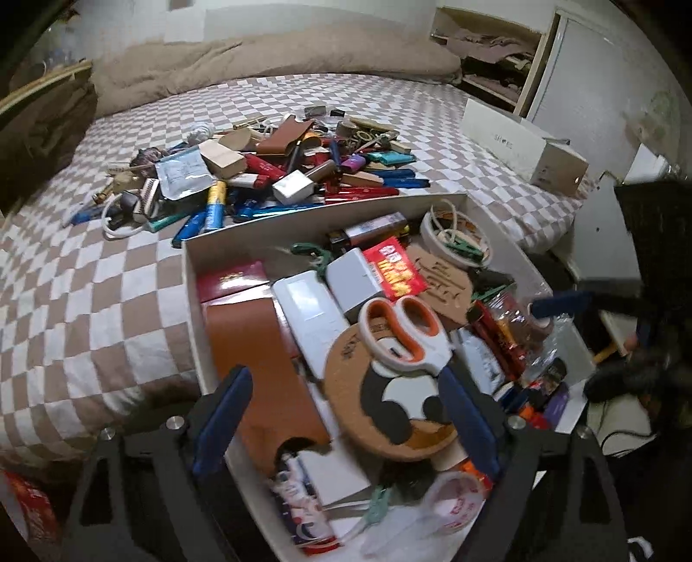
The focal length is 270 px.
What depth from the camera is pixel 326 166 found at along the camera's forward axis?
0.303 m

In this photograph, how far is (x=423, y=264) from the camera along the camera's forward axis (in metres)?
0.237

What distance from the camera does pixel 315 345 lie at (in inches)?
7.07

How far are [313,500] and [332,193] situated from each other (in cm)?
30.9

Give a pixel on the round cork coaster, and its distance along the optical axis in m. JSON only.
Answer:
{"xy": [368, 402], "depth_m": 0.141}

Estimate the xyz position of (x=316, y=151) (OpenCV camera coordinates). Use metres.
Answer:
(-0.040, -0.214, 0.350)

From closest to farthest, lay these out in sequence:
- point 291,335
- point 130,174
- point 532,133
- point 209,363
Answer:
1. point 209,363
2. point 291,335
3. point 130,174
4. point 532,133

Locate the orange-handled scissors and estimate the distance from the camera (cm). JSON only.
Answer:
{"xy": [399, 328], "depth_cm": 17.0}

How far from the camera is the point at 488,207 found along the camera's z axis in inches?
13.78

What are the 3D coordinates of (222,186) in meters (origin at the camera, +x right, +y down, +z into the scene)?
(-0.143, -0.130, 0.272)

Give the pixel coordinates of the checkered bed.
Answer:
(87, 281)

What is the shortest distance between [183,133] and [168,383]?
1.869 ft

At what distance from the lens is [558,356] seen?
0.671 feet

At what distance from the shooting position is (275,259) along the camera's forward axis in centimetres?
21.3

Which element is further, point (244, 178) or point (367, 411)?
point (244, 178)

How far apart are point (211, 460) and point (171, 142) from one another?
61.7cm

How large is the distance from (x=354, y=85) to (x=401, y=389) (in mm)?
1078

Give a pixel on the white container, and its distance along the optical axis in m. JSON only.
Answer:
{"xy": [192, 311], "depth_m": 0.146}

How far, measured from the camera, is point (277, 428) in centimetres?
13.1

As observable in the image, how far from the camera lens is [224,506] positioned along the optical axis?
12.6 cm

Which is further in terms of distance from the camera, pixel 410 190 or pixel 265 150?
pixel 410 190
